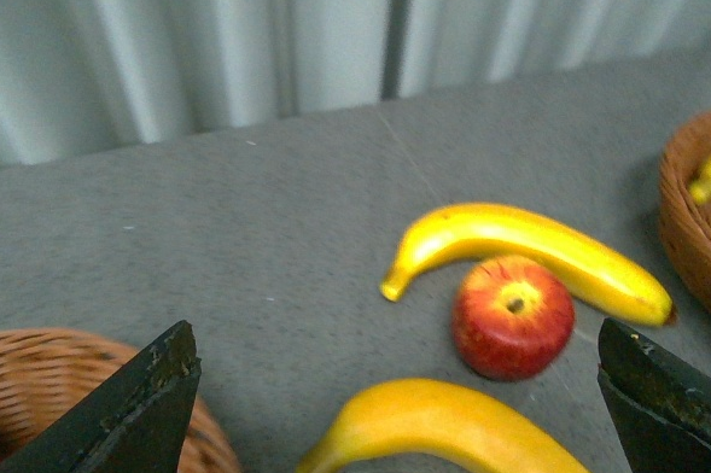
Looking down the gripper's axis, the fingertips are behind the basket at (24,375) by 8.5 centimeters.
Lining up the fingers on the basket at (24,375) means moving them 16.2 centimeters left and 10.7 centimeters down.
